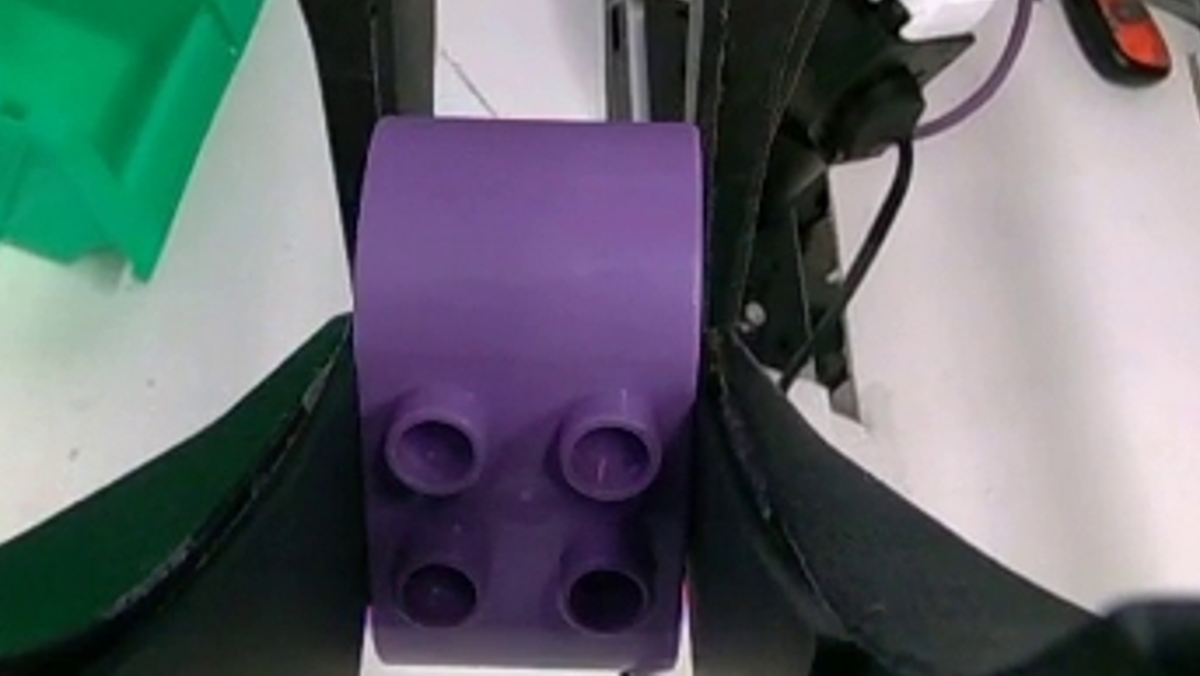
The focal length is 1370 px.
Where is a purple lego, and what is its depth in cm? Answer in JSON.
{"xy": [526, 246], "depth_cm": 12.5}
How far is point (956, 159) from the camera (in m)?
0.767
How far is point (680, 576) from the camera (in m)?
0.134
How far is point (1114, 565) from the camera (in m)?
0.643
